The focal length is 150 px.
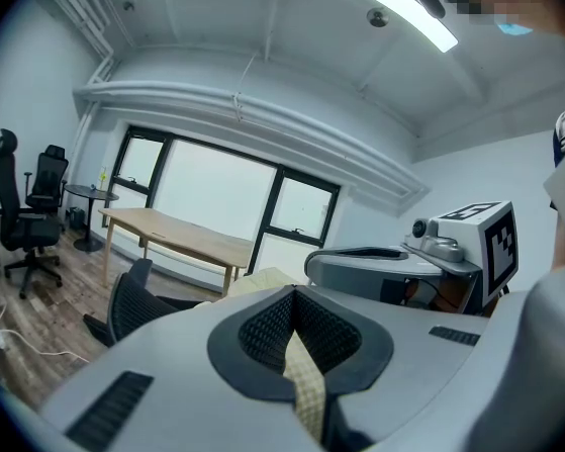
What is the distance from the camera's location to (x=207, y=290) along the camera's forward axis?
6.520 feet

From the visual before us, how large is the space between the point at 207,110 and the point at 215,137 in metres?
0.352

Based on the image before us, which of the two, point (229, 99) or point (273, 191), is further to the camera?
point (273, 191)

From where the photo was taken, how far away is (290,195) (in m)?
2.234

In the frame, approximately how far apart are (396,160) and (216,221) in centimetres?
296.4

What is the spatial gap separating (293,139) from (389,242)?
87.38 inches

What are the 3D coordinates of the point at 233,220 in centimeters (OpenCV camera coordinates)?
(-70.0, -6.8, 216.5)

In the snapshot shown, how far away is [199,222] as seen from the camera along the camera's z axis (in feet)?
6.924

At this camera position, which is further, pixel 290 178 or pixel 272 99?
pixel 290 178

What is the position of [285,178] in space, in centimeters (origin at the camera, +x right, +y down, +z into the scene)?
(4.1, -70.3, 218.6)

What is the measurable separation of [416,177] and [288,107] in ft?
6.310

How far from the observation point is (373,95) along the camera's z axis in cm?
174.9

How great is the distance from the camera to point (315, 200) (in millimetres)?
2290

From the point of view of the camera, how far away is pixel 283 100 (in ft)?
5.333

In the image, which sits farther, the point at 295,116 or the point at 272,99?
the point at 272,99

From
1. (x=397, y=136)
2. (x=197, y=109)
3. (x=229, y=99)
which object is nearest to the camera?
(x=229, y=99)

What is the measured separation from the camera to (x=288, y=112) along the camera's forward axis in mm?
1211

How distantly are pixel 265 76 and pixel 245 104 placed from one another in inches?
36.84

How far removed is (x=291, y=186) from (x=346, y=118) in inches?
50.77

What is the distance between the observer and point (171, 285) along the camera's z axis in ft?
5.694

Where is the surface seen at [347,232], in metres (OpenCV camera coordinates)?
(0.941, 0.098, 2.118)

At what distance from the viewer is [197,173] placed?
6.646 feet

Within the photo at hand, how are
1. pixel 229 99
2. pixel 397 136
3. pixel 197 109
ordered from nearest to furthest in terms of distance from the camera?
pixel 229 99, pixel 197 109, pixel 397 136
